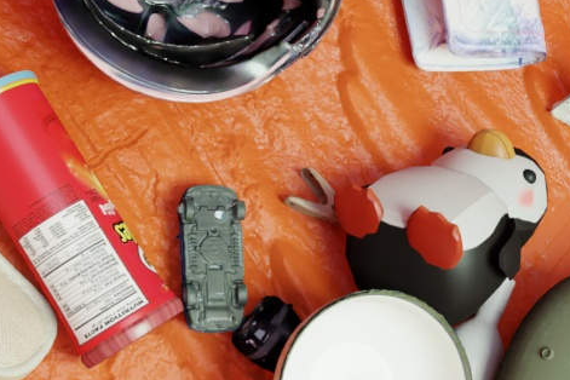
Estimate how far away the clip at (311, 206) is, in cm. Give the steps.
Opposite edges: (287, 196), (337, 223)
Physical size ≈ 4.8 cm
Size in pixels = √((337 − 287)² + (223 − 196)²) = 57 px
Focal length ≈ 1110 px
Depth = focal length × physical size / size in pixels = 1110 × 4.8 / 57 = 93.5 cm
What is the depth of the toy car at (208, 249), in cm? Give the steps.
Opposite edges: (212, 184), (212, 332)
Physical size ≈ 11.8 cm
Size in pixels = 332 − 184 = 148 px
Depth = focal length × physical size / size in pixels = 1110 × 11.8 / 148 = 88.5 cm
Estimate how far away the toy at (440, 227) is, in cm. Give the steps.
Opposite edges: (348, 266), (546, 183)
Physical size ≈ 17.6 cm
Size in pixels = √((546 − 348)² + (266 − 183)²) = 215 px
Depth = focal length × physical size / size in pixels = 1110 × 17.6 / 215 = 90.9 cm
